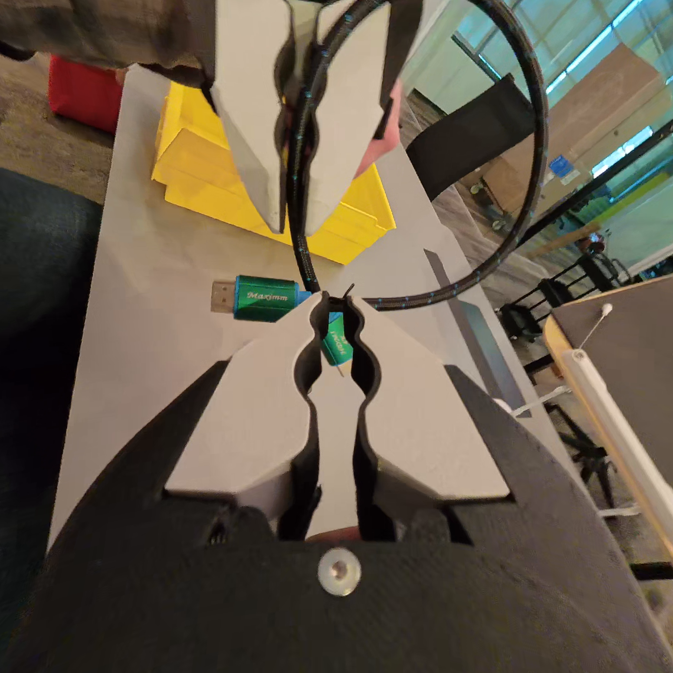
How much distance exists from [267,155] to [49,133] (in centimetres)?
155.8

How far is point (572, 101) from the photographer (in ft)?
10.481

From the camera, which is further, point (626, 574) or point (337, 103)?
point (337, 103)

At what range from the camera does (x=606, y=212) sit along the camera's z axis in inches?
178.01

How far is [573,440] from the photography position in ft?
6.230

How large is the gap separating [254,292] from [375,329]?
2.42 inches

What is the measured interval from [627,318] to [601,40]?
21.324ft

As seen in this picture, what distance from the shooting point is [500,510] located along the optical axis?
0.062m

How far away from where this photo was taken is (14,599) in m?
0.233

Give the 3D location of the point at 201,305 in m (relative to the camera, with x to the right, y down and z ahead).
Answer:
(-0.141, -0.033, 0.363)

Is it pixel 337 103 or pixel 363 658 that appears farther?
pixel 337 103

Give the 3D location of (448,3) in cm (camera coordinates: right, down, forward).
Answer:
(128.5, -385.5, 396.5)

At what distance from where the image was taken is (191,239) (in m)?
0.400

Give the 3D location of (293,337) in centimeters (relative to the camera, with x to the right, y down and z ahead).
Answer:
(-1.3, 0.0, 10.5)

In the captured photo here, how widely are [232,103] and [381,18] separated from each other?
67 millimetres

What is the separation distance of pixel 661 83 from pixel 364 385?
4170 millimetres

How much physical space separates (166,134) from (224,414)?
0.428 m

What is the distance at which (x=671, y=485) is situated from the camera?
0.355 m

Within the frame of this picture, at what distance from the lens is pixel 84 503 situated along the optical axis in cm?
6.2

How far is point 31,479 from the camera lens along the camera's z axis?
0.843ft
